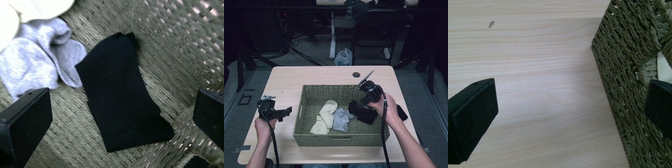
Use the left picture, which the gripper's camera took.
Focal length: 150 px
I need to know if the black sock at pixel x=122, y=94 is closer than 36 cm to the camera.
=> Yes.
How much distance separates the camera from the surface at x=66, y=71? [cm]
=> 19.9
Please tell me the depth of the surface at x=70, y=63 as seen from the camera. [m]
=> 0.201
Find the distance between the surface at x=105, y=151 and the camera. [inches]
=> 8.1
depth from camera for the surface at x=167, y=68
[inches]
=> 8.3
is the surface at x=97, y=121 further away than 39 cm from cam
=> No.
